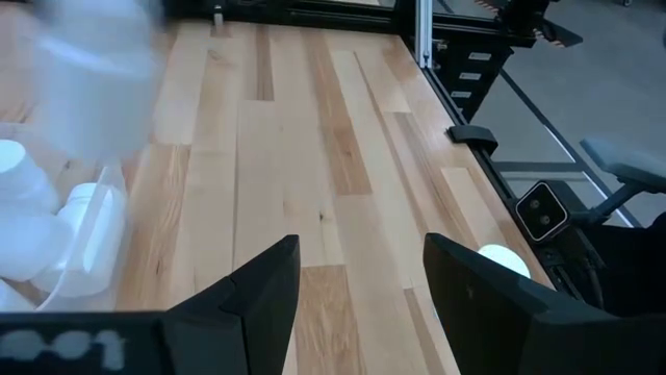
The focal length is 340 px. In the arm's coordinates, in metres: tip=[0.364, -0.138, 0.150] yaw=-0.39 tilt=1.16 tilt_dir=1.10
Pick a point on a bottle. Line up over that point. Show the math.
Bottle: pixel (84, 266)
Going straight down, the gripper lands: below the image
Offset right in the image ≈ -0.148 m
Offset up in the image ≈ 0.050 m
Image right, in the arm's axes = (cos(yaw), sin(yaw)) = (cos(-0.39), sin(-0.39)) = (0.925, -0.380)
Image up, in the arm's axes = (-sin(yaw), cos(yaw)) = (0.380, 0.925)
Move = offset right * image right + offset up * image up = -0.148 * (0.925, -0.380) + 0.050 * (0.380, 0.925) = (-0.118, 0.102) m
Goal = tip + move = (0.364, -0.138) + (-0.118, 0.102) = (0.246, -0.036) m
Distance to move = sqrt((-0.118)^2 + 0.102^2) = 0.156 m
Lined up already (within 0.02 m)? 0.156 >= 0.02, so no
